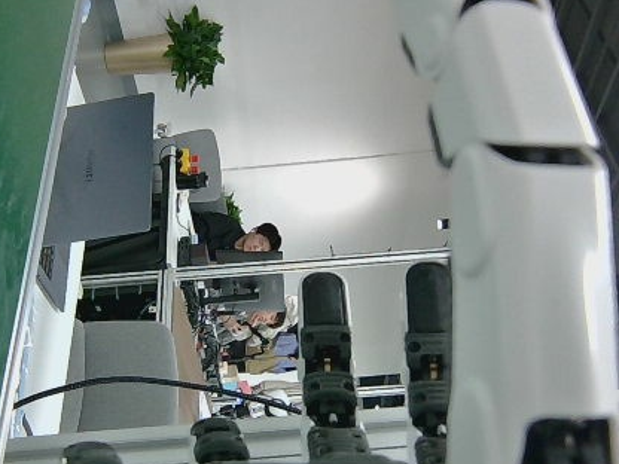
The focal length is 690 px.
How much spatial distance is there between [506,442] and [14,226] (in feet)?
1.231

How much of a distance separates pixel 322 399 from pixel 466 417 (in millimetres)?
130

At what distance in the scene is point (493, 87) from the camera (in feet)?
0.286

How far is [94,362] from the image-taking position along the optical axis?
186.6 cm

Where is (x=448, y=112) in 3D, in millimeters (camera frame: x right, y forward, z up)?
(18, 91, 15)

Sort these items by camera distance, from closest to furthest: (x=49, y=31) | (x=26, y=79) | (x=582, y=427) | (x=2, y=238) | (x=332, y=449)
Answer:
(x=582, y=427) < (x=332, y=449) < (x=2, y=238) < (x=26, y=79) < (x=49, y=31)

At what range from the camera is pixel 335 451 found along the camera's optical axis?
0.193 m

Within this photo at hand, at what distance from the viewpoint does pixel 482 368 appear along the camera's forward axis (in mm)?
78

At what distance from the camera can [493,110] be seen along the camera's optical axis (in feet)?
0.281

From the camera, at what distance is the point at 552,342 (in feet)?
0.247

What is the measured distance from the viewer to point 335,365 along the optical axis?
211mm

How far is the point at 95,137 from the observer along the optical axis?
1250 mm

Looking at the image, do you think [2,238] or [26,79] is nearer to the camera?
[2,238]

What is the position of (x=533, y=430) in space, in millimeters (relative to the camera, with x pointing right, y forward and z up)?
(24, 73, -21)

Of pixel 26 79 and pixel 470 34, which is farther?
pixel 26 79

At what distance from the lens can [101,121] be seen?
4.176 feet

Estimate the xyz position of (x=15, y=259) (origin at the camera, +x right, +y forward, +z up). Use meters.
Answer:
(-0.171, 0.392, -0.016)

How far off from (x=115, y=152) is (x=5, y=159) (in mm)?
846

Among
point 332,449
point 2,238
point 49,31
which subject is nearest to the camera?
point 332,449

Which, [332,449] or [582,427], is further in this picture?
[332,449]

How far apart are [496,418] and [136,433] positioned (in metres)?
0.444
